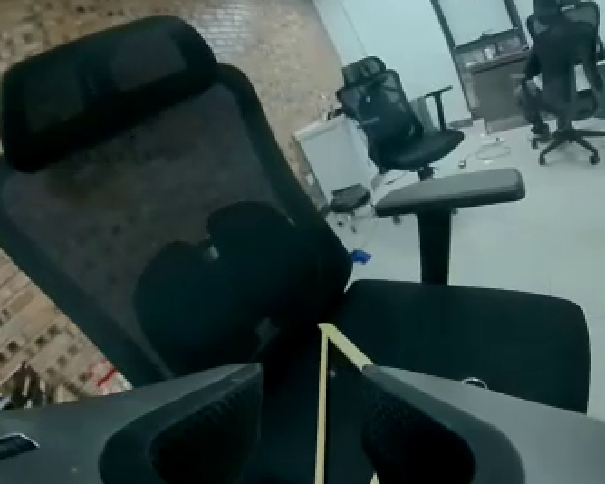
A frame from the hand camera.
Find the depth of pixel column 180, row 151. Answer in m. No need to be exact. About 0.52 m.
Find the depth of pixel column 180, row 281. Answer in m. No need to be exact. About 0.49 m.
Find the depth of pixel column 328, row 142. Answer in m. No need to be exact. About 3.06 m.
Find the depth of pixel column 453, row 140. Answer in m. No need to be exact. About 1.95 m.
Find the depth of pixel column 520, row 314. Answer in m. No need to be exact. About 0.43 m.
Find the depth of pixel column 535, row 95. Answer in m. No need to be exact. About 1.87 m.
